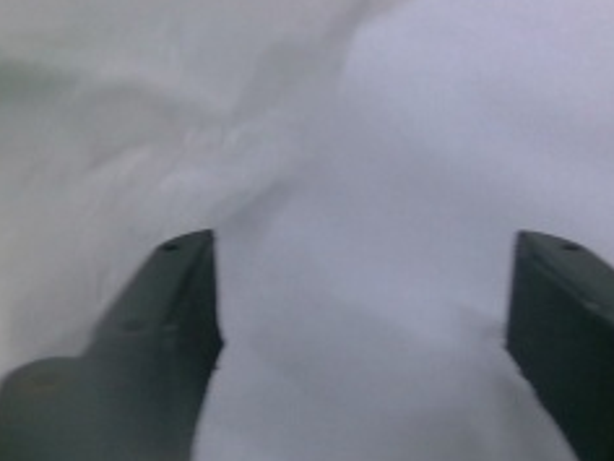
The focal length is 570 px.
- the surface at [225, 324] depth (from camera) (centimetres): 12.7
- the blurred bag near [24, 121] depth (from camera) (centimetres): 16.2
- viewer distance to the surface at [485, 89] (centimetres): 15.3
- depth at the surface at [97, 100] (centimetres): 16.1
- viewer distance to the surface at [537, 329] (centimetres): 8.7
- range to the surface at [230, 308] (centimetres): 12.8
